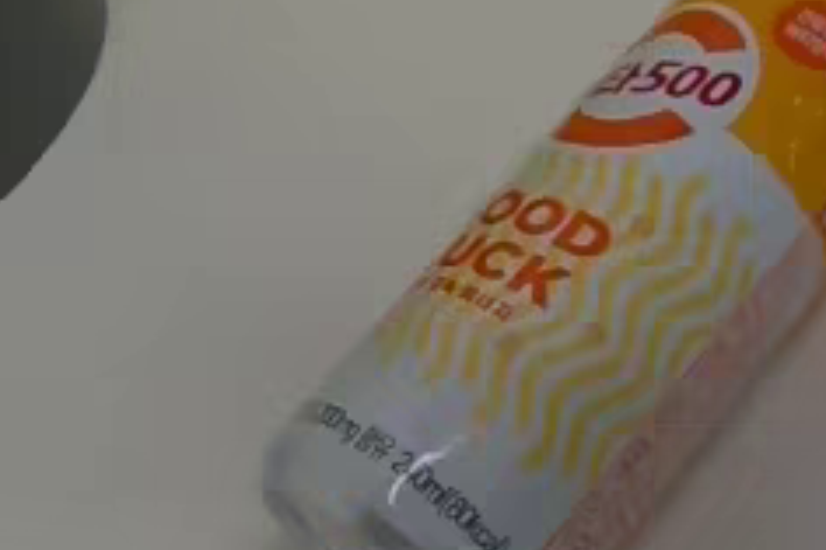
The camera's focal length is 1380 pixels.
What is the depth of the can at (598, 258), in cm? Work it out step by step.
Real size ~ 5.4 cm
Edges: (507, 179), (750, 390)
Size in the image = sqrt((750 - 507)**2 + (390 - 179)**2) = 322 px
Depth = focal length * real size / size in the image = 1380 * 5.4 / 322 = 23.1 cm
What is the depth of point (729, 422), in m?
0.245
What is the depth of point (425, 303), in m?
0.221
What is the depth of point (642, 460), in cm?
21.2
